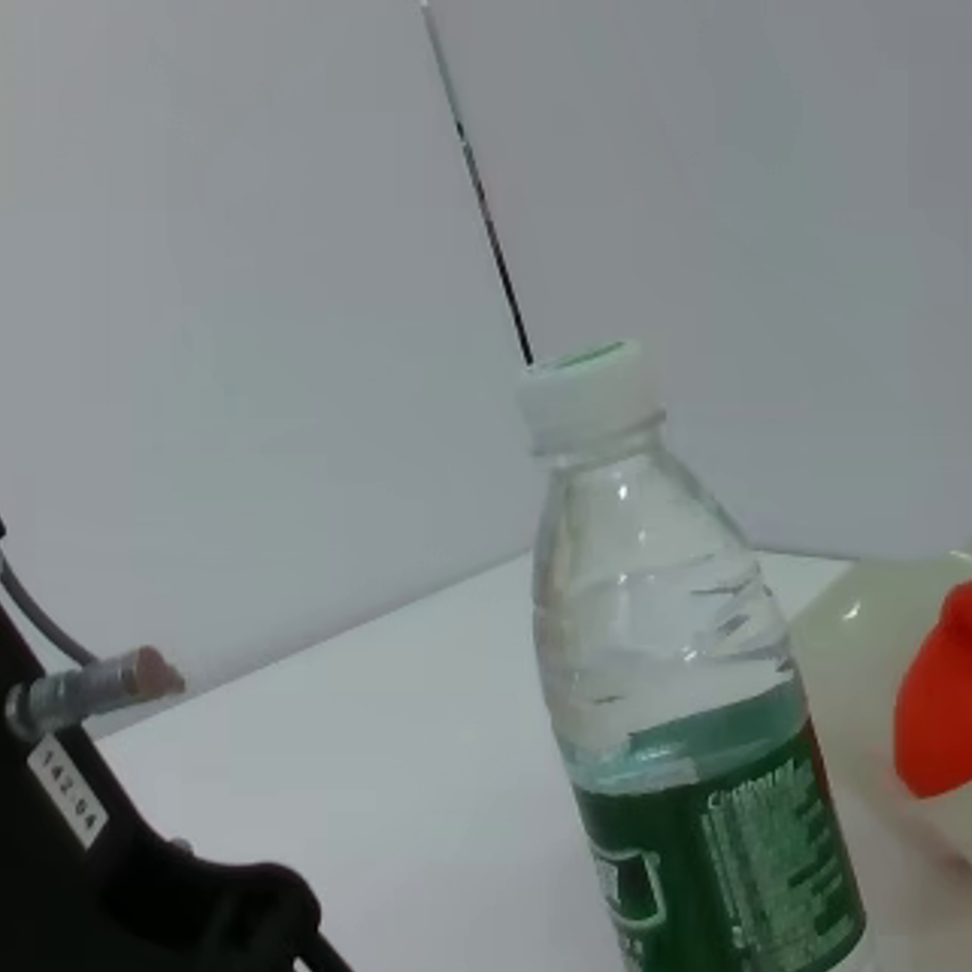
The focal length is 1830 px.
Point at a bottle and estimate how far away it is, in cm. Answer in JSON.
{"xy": [704, 791], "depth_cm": 41.1}
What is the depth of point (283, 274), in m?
0.95
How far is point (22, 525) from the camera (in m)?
0.90
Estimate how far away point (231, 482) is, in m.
0.94
